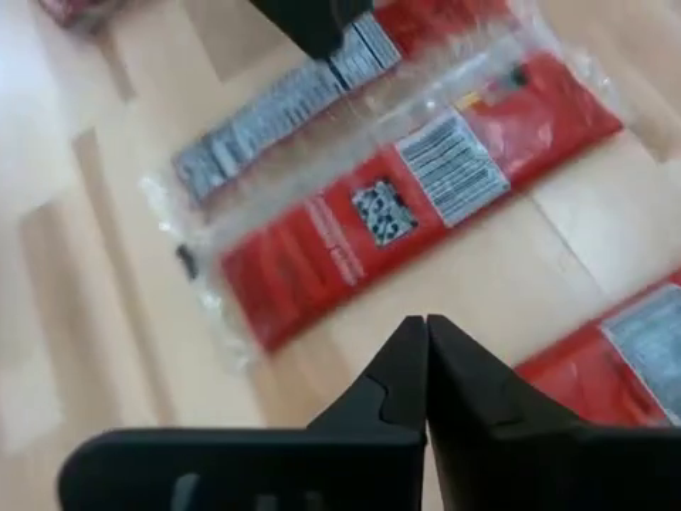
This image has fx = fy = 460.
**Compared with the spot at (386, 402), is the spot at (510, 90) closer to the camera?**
No

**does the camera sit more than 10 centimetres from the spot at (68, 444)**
Yes

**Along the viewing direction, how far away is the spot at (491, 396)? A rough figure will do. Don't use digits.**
Seven centimetres

